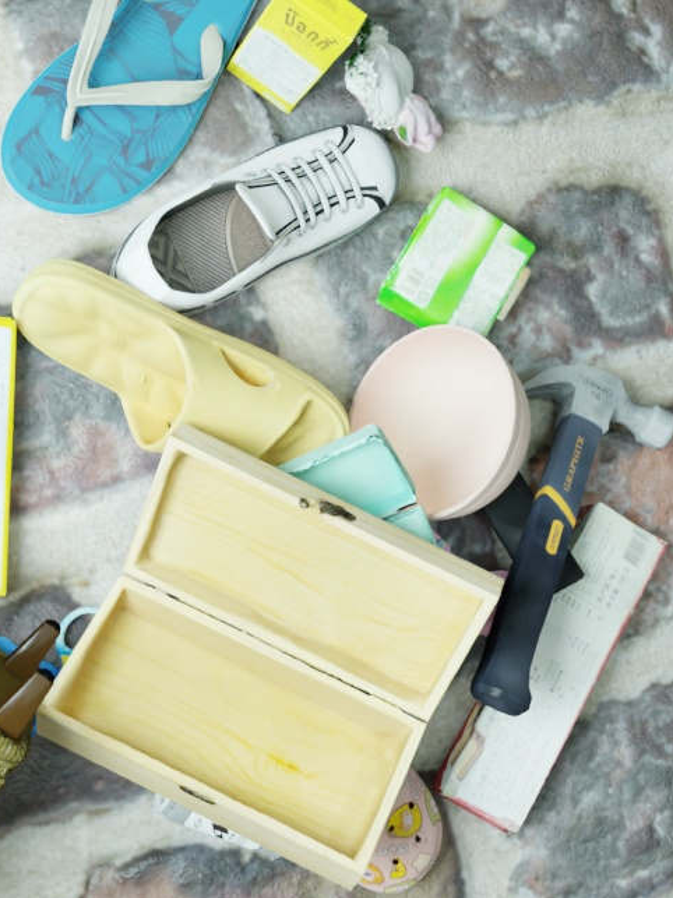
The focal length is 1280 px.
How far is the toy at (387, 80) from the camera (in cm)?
101.5
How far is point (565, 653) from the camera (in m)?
1.028
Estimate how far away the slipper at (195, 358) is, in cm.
93.0
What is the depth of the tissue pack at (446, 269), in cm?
103.9
